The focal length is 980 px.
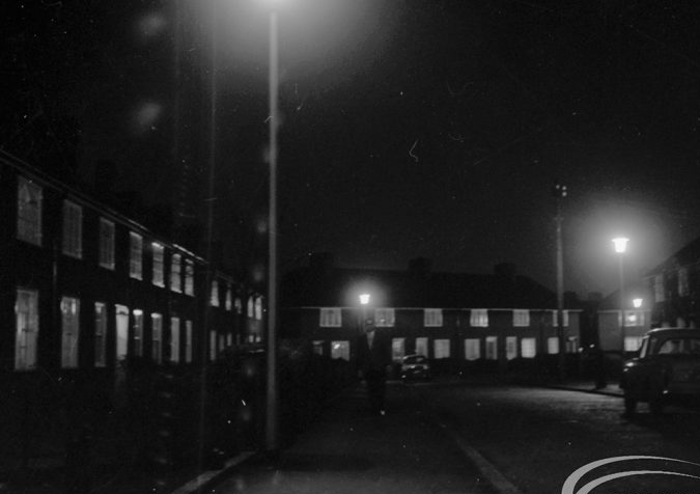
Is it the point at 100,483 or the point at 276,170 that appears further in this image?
the point at 276,170

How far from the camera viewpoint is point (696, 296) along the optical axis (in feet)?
165

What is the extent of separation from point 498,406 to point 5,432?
12760 millimetres

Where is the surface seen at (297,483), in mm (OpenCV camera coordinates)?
(-560, 2510, 10458)

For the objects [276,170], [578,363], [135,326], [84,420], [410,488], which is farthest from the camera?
[578,363]

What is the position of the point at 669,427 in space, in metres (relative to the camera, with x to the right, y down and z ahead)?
(5.72, 3.23, 17.33)

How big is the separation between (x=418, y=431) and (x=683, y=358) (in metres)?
5.59

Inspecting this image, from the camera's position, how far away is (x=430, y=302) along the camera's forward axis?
79616 millimetres

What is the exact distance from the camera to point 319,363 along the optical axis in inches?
958

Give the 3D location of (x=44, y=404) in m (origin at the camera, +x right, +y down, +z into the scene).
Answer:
(-5.57, 2.86, 18.08)

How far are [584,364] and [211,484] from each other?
40.6 metres

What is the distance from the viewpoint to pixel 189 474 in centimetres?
1054

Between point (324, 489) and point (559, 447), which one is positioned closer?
point (324, 489)

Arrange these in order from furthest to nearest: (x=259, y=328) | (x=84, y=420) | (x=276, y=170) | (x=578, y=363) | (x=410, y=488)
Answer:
(x=259, y=328), (x=578, y=363), (x=276, y=170), (x=410, y=488), (x=84, y=420)

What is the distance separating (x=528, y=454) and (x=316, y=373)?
964 centimetres

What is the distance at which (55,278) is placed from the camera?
24.3m

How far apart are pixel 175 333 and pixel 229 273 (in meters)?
12.5

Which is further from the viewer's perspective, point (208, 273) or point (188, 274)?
point (188, 274)

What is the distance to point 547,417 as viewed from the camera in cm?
2073

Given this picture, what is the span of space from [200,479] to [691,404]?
11977mm

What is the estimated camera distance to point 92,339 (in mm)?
28191

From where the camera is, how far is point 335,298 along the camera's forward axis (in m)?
78.9

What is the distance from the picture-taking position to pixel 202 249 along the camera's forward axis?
41797 mm
